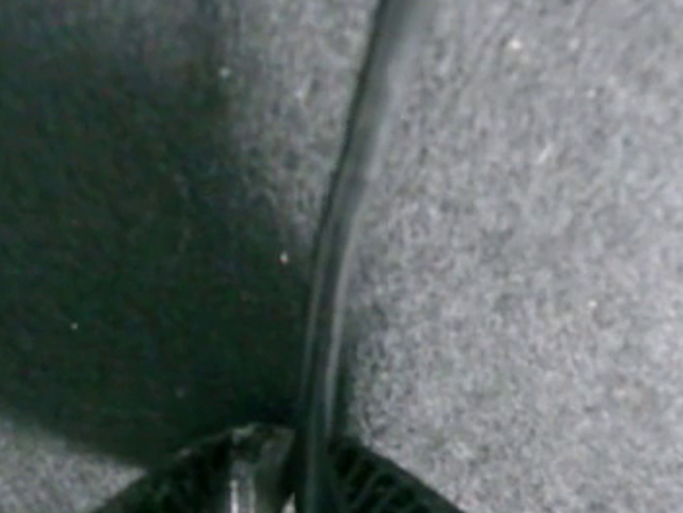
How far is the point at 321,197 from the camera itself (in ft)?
0.368

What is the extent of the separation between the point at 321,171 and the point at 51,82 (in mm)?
33

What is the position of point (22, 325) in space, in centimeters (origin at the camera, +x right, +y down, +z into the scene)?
(-4.4, 0.9, 12.0)

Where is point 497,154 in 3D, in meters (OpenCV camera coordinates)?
(0.020, -0.013, 0.111)

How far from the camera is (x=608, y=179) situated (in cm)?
11.3

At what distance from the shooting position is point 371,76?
0.346ft

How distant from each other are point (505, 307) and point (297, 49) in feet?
0.150

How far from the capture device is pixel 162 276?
11.7 cm

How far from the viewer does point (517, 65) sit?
10.6 centimetres

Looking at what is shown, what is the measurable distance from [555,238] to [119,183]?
0.187 ft

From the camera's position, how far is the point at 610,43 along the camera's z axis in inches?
4.13

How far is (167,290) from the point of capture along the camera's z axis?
0.118 m

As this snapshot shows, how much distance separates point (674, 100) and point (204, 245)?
61mm

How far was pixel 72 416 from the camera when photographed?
0.127m
